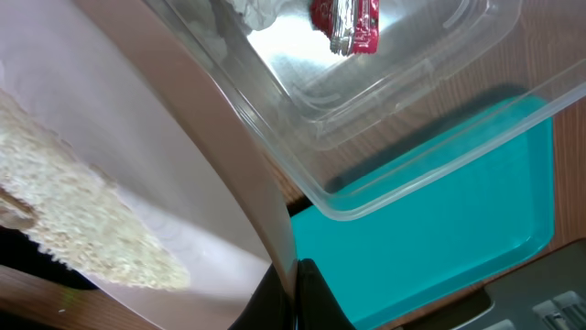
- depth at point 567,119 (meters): 0.30
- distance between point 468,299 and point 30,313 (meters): 0.61
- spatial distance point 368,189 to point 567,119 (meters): 0.27
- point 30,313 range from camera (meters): 0.33
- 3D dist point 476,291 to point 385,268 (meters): 0.22
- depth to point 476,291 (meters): 0.49
